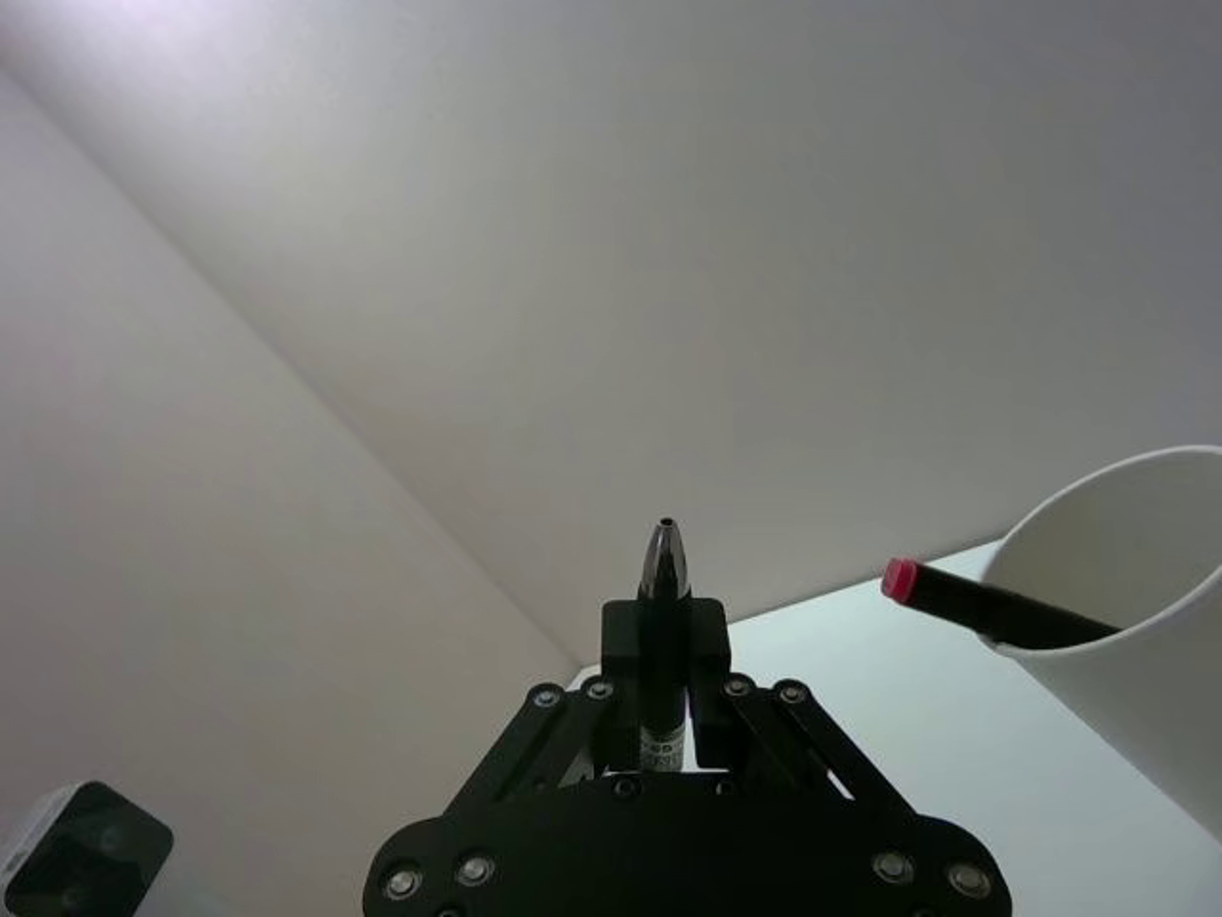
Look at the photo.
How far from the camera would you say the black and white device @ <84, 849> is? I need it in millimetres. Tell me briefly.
243 mm, roughly.
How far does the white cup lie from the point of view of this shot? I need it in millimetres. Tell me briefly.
Estimated at 254 mm.
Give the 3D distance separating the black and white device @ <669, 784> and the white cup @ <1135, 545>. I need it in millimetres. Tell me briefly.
Best guess: 229 mm.
